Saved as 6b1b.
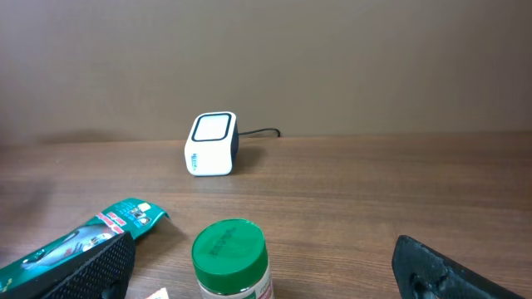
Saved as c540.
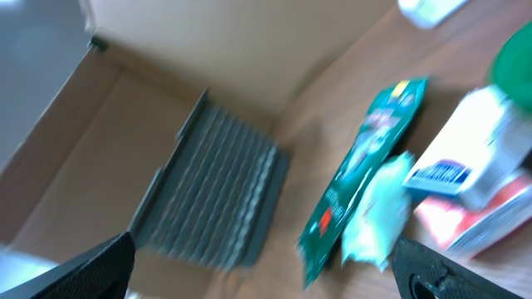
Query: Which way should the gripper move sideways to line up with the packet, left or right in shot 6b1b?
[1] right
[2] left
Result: 2
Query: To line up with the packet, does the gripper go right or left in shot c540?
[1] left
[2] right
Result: 2
